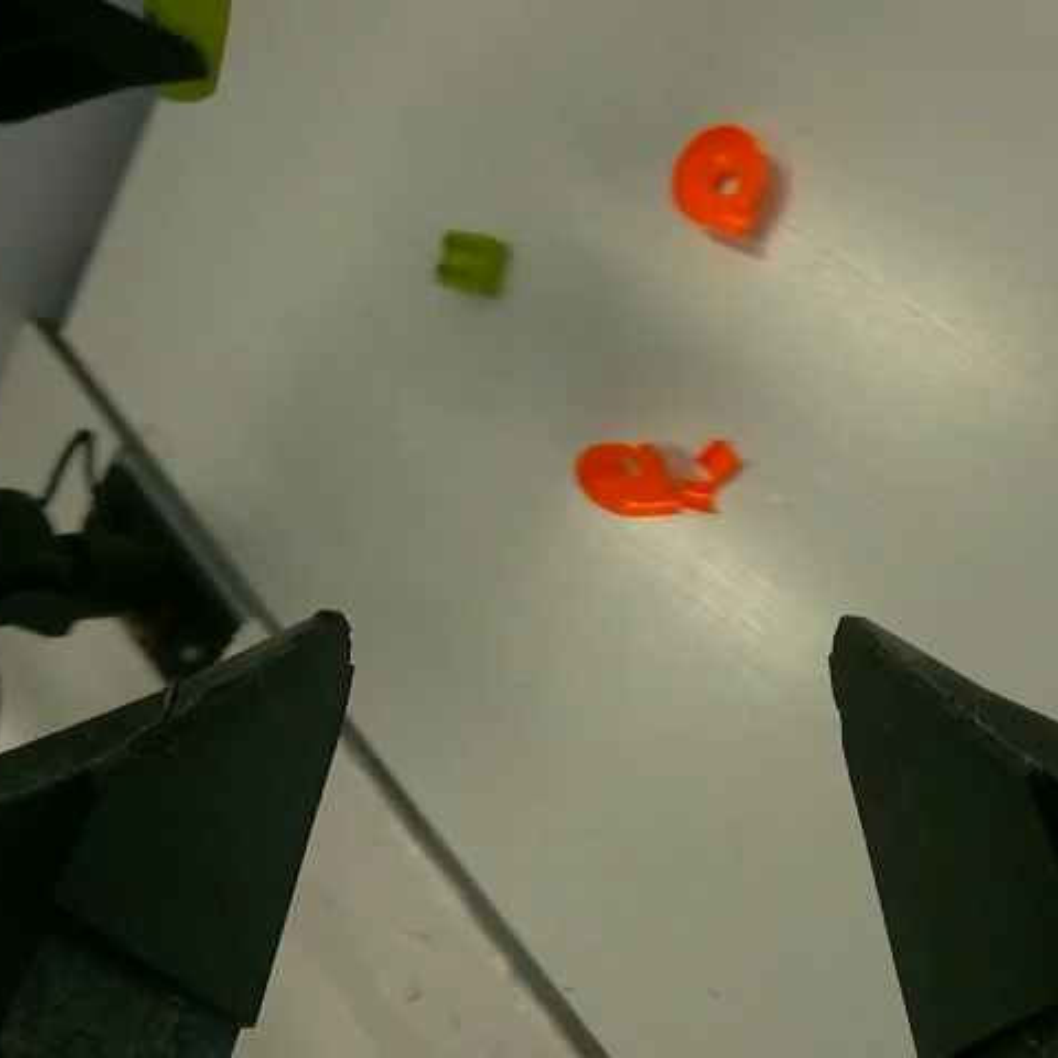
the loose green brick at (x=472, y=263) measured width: 3.7 centimetres
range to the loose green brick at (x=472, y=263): 48.3 centimetres
